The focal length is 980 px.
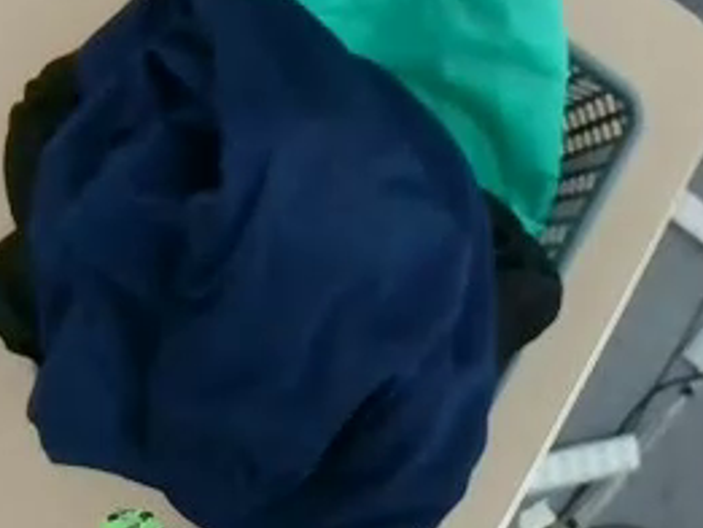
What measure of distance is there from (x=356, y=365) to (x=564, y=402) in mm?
315

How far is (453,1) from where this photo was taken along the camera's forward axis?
48.8 centimetres

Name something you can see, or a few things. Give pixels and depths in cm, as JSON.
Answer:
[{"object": "big dark blue garment", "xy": [265, 289], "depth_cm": 35.6}, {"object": "green bottoms", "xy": [437, 44], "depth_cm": 50.4}]

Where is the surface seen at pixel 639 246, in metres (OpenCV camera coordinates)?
(0.199, -0.013, 0.661)

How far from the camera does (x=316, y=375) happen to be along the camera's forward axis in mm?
367

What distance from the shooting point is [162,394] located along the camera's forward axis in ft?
1.262

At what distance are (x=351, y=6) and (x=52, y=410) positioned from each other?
259 mm

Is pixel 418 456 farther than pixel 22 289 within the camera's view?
No

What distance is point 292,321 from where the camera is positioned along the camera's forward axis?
36.1cm

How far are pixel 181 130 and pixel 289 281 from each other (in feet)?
0.274

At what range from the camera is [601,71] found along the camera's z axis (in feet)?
1.725

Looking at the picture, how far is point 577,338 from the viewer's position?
2.133 feet

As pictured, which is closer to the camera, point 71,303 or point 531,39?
point 71,303

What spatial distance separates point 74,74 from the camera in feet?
1.517

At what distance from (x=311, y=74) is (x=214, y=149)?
5.0 cm

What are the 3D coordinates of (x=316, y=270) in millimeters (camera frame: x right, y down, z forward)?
(-13, 2, 361)

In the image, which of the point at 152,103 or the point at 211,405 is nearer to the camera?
the point at 211,405

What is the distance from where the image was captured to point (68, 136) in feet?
1.357
